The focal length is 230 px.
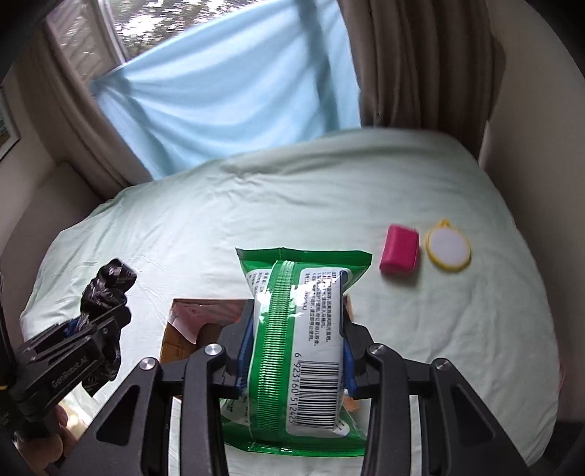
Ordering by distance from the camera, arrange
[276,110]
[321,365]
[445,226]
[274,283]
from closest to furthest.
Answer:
[321,365] < [274,283] < [445,226] < [276,110]

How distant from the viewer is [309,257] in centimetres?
12.7

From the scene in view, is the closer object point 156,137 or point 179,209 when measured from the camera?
point 179,209

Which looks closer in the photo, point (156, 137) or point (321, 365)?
point (321, 365)

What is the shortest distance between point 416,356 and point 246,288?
0.359m

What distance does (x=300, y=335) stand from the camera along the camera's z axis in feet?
0.292

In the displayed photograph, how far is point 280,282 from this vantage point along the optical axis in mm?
108

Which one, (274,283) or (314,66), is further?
(314,66)

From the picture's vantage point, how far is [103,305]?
0.135m

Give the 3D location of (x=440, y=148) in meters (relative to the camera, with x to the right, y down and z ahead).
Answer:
(0.468, -0.321, 0.550)

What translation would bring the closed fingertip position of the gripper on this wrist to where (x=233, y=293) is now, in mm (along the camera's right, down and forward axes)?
(-129, 58, 336)

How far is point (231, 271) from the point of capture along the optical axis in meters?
0.500

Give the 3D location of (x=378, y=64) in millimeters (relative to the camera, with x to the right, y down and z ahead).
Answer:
(270, -584, 494)

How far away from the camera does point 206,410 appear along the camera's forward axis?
4.8 centimetres

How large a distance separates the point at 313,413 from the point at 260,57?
102.8 centimetres

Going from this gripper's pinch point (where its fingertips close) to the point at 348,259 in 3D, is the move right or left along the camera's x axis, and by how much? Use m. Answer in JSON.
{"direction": "right", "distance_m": 0.030}

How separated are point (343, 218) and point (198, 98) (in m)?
0.862

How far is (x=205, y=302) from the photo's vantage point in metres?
0.362

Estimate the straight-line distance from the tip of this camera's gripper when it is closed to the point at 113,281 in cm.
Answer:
16.4

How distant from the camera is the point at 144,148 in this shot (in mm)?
965

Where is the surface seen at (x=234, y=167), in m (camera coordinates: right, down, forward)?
(-0.204, -0.283, 0.727)

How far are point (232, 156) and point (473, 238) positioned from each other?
809mm

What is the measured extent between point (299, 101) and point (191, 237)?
719mm

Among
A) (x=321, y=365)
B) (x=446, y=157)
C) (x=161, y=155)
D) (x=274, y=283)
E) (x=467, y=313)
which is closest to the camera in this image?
(x=321, y=365)

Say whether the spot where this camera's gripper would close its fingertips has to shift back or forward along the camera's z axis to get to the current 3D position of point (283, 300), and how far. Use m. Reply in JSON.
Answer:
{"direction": "back", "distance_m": 0.029}

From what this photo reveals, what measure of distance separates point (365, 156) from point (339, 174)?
0.110m

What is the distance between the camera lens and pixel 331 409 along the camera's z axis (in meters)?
0.071
